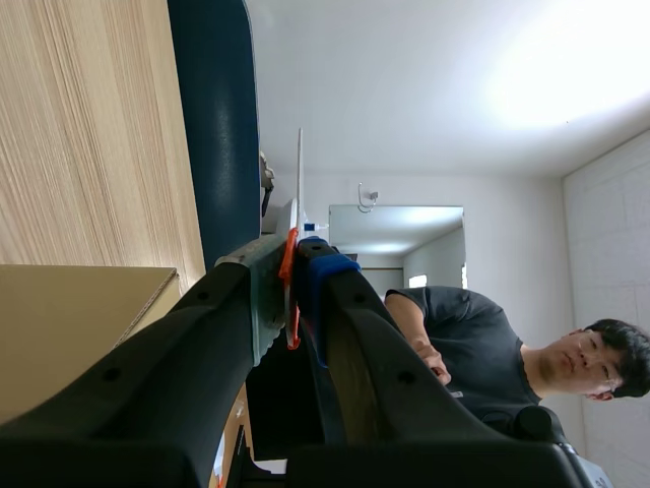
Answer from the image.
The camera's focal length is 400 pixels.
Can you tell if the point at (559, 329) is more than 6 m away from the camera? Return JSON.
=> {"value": false}
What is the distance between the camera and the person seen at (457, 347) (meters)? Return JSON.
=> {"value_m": 1.10}
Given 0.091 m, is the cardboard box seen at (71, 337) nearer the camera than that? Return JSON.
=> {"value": false}
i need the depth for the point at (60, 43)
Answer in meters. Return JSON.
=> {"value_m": 0.27}
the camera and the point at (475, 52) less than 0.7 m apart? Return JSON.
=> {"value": false}
